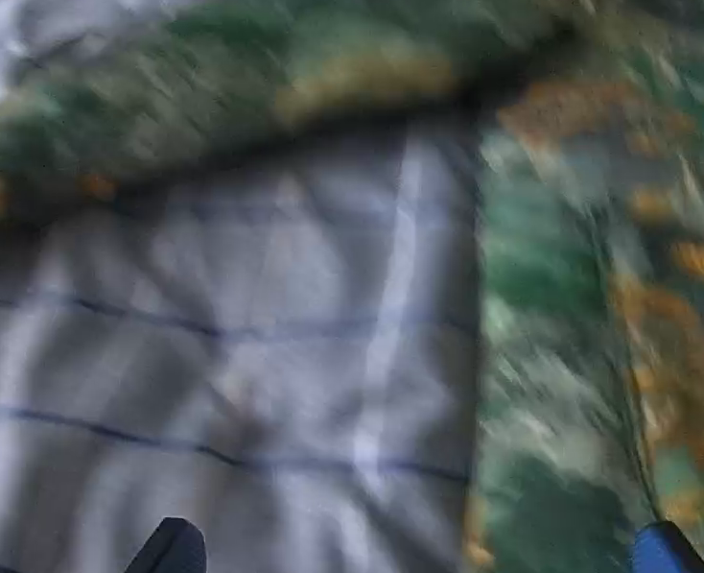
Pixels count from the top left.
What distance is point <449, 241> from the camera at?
Estimated at 22.0 cm.

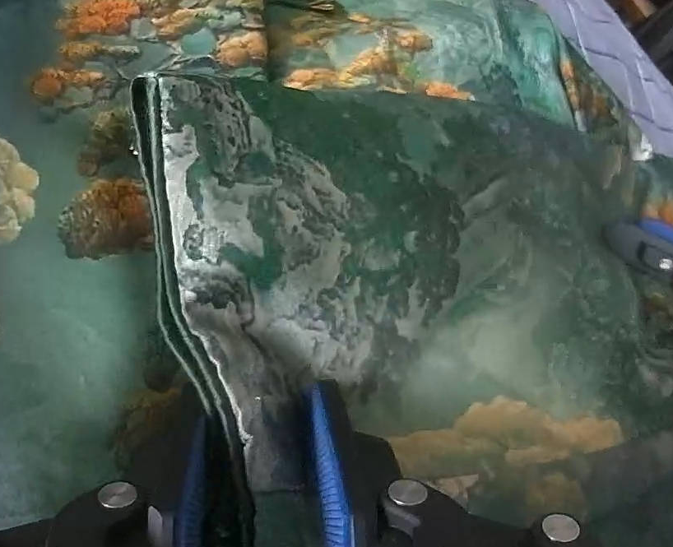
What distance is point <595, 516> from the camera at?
Estimated at 13.5 cm.

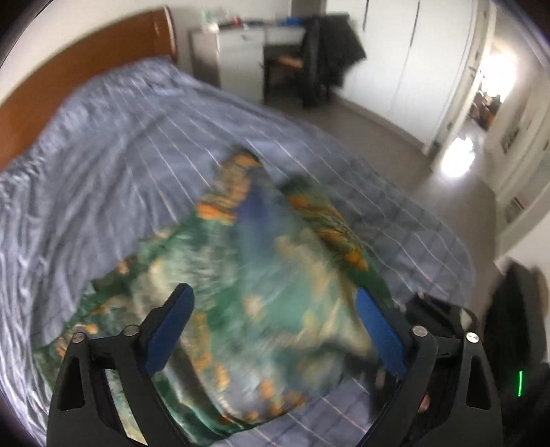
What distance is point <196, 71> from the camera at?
Estimated at 141.0 cm.

